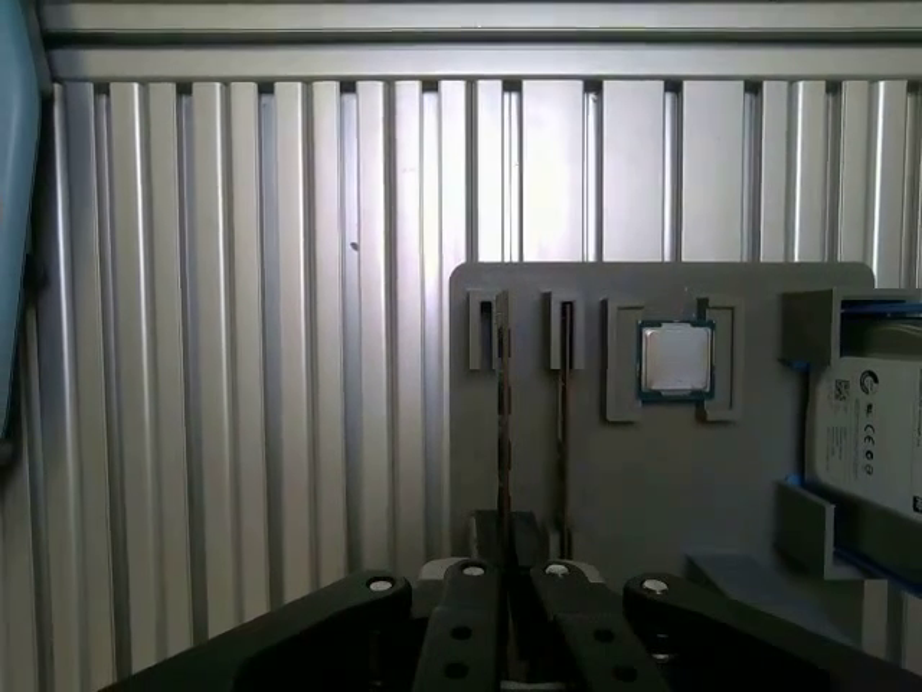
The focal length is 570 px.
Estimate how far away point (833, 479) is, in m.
0.251
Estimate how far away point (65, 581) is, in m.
0.285
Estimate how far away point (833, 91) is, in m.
0.278
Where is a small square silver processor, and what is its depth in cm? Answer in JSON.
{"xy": [673, 346], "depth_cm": 26.1}
